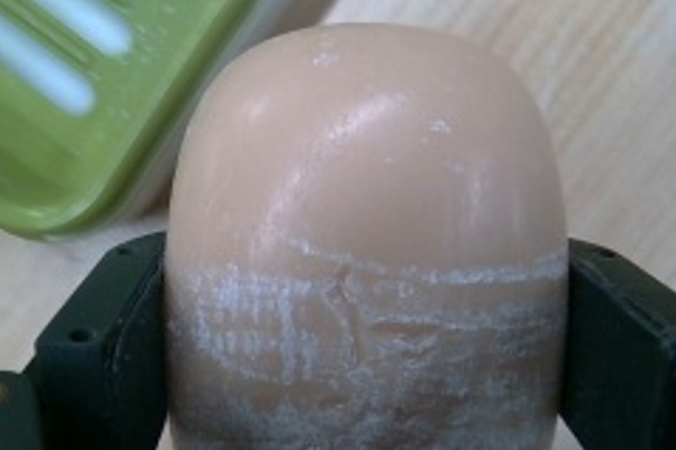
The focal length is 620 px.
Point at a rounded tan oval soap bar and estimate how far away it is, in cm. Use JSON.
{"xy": [366, 261], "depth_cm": 6.6}
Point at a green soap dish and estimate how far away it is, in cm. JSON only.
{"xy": [18, 49], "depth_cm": 15.1}
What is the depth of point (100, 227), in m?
0.138
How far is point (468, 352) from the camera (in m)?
0.069
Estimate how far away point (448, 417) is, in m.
0.070
